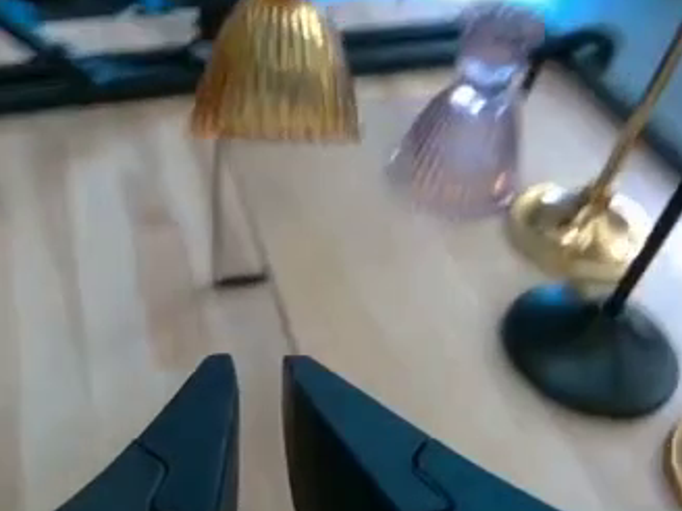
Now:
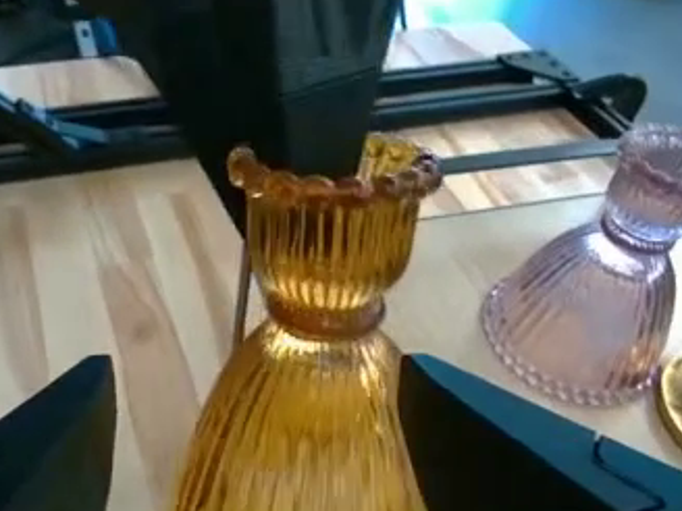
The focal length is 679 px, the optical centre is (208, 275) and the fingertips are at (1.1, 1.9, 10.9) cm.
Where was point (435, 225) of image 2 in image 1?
[370, 108]
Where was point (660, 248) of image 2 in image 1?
[504, 84]
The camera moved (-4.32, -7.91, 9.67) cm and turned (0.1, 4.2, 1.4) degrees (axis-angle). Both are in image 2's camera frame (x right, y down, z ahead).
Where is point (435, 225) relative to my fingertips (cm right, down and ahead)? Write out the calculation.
Match in image 1: (370, 108)
Lens distortion: small
Without the rotation = (370, 108) rotated by (-0.1, -4.2, -1.4) degrees = (314, 108)
Parallax in x = 314 - 435 = -121 px
Pixels from centre = 314 - 208 = 106 px
Depth = (focal length · move right - pixels from centre · move ahead) / parallax = (679 · (-4.32) - 106 · 9.67) / (-121) = (-2933.28 - 1025.02) / (-121) = -3958.3 / (-121) = 32.7 cm
Right of the camera = (x - centre x) · depth / focal length = (435 - 208) · 32.7 / 679 = 10.9 cm
Down from the camera = (y - centre y) · depth / focal length = (225 - 275) · 32.7 / 679 = -2.4 cm
From the fingertips = (right, down, depth) - fingertips = (10.9, -2.4, 32.7) - (1.1, 1.9, 10.9) = (9.8, -4.3, 21.8) cm
Between the fingers? no
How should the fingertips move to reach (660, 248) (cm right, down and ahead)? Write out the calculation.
Match in image 1: (504, 84)
Lens distortion: small
Without the rotation = (504, 84) rotated by (-0.1, -4.2, -1.4) degrees = (442, 84)
Parallax in x = 442 - 660 = -218 px
Pixels from centre = 442 - 208 = 234 px
Depth = (focal length · move right - pixels from centre · move ahead) / parallax = (679 · (-4.32) - 234 · 9.67) / (-218) = (-2933.28 - 2262.78) / (-218) = -5196.06 / (-218) = 23.8 cm
Right of the camera ≈ 16.0 cm
Down from the camera ≈ -1.0 cm
From the fingertips = (right, down, depth) - fingertips = (16.0, -1.0, 23.8) - (1.1, 1.9, 10.9) = (14.9, -2.9, 12.9) cm
Between the fingers? no
